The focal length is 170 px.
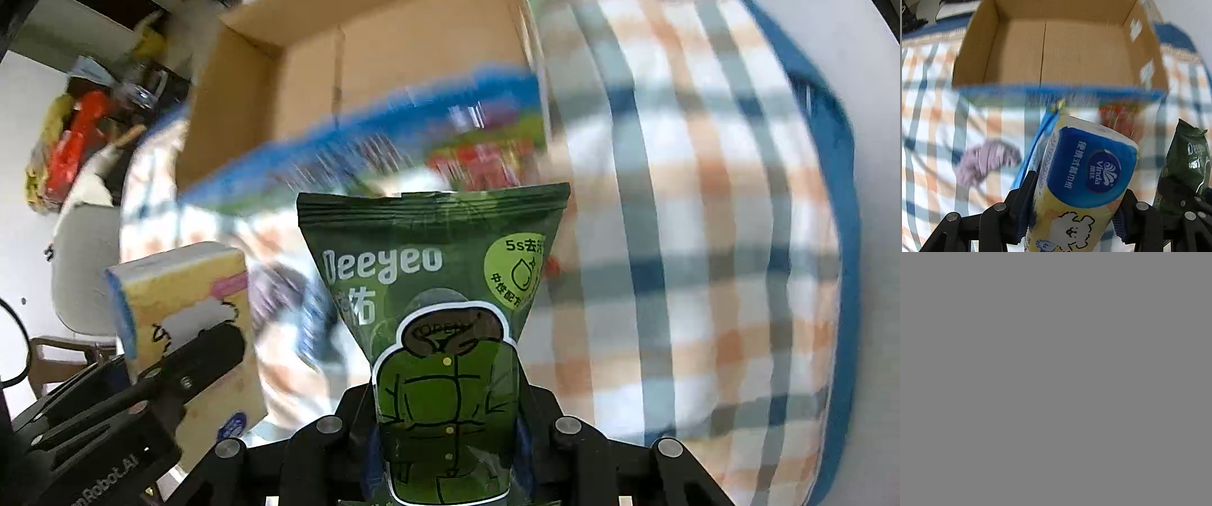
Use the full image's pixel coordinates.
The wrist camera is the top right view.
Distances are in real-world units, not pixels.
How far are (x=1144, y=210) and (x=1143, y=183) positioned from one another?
274 millimetres

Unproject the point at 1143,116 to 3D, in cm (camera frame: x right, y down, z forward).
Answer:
(18.1, -2.0, 31.9)

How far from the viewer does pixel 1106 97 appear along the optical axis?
24.7cm

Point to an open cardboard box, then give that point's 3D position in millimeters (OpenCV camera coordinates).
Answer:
(1060, 45), at (5, -178, 340)

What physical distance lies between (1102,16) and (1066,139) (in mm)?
398

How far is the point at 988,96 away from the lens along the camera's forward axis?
23.2 centimetres

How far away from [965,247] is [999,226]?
2.4 cm

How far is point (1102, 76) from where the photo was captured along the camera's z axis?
0.331 meters

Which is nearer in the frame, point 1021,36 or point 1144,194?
point 1144,194

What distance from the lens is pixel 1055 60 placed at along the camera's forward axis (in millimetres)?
331

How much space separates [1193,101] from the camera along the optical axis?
0.332m

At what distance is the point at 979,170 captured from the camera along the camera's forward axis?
0.264 meters

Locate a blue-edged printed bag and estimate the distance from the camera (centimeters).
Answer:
(1035, 149), 28.0 centimeters

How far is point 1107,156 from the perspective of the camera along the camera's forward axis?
0.243ft

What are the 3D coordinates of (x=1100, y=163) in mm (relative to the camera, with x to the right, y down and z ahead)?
(20, 18, 74)

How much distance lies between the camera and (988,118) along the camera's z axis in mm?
292

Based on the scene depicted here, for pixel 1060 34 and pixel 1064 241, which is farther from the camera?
pixel 1060 34

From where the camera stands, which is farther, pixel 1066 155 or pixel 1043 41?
pixel 1043 41

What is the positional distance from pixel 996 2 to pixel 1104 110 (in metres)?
0.344
